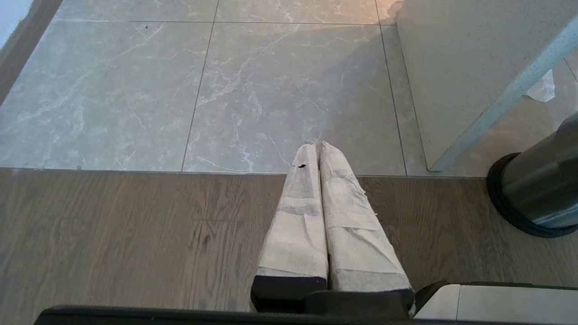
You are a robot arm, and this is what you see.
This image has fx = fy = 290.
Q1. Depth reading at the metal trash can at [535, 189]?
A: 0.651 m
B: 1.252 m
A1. A

